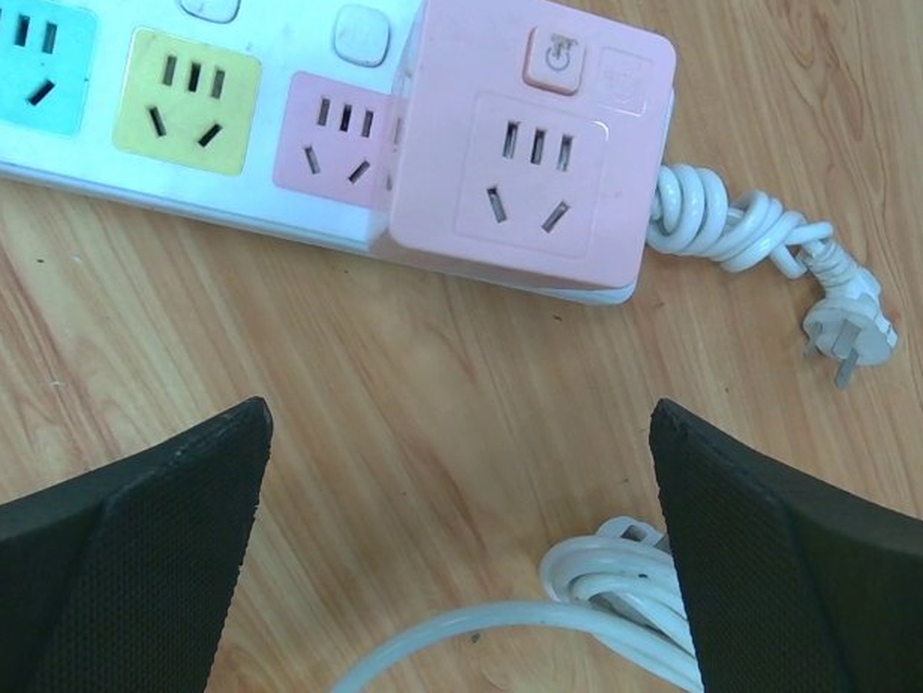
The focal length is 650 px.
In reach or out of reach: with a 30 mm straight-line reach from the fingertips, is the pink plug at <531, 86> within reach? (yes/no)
No.

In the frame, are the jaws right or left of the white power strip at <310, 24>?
Right.

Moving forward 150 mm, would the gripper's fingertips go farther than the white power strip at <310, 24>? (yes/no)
Yes.

